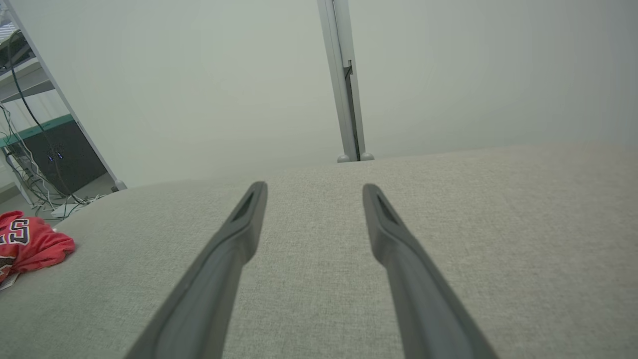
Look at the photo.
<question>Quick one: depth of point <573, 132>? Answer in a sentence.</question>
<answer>Looking through the camera, point <573, 132> is about 22.8 in away.</answer>
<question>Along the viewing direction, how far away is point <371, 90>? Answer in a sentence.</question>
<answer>Judging by eye, point <371, 90> is 24.9 in from the camera.</answer>
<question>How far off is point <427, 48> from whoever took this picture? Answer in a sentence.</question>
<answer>From where the picture was taken, point <427, 48> is about 22.0 in away.</answer>
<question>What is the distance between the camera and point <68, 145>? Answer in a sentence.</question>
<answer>In this image, the depth of point <68, 145> is roughly 66.6 in.</answer>
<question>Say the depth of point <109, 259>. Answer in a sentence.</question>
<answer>In camera coordinates, point <109, 259> has a depth of 12.5 in.</answer>
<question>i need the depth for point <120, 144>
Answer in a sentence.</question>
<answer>From where the picture was taken, point <120, 144> is about 35.7 in away.</answer>
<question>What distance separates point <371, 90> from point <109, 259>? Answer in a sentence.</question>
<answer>The 3D distance between point <371, 90> and point <109, 259> comes to 24.6 in.</answer>
